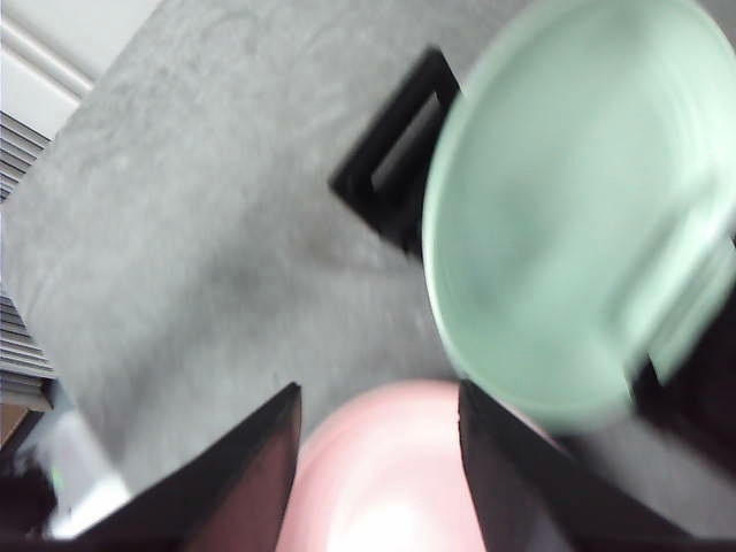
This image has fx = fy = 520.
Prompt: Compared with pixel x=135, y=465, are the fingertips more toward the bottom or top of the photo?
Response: The fingertips are nearer the top of the photo than pixel x=135, y=465.

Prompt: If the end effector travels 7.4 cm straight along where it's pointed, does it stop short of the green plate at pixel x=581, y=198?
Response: Yes.

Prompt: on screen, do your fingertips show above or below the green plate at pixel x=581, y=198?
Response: The fingertips appear below the green plate at pixel x=581, y=198 in the frame.

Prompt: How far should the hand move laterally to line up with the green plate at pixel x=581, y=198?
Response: Close to 0.106 m to the right.

